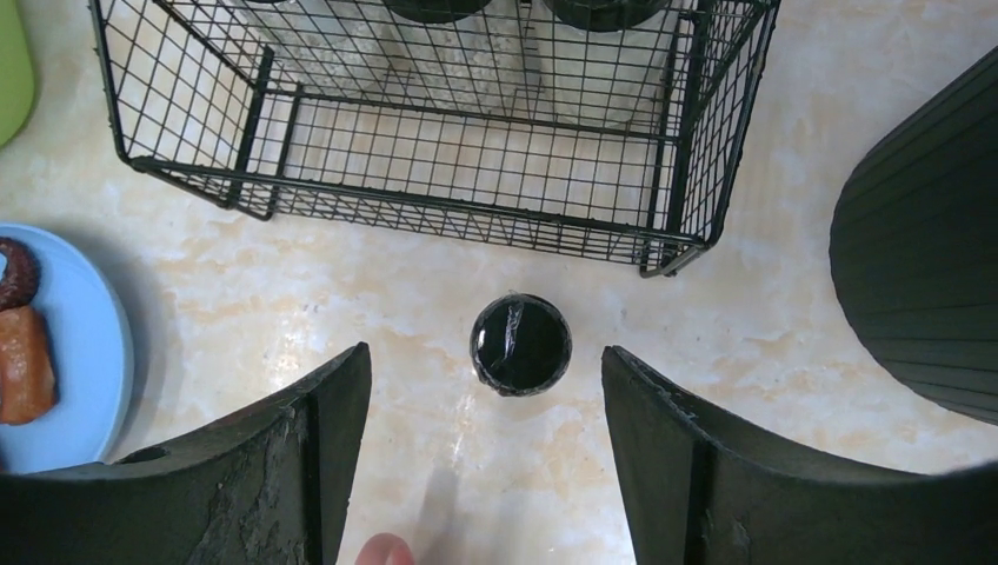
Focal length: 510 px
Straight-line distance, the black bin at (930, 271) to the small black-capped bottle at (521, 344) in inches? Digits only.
6.8
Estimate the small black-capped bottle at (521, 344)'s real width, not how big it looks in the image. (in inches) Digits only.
1.6
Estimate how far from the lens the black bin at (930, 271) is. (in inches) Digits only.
8.3
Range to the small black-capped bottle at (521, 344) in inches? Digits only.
8.0
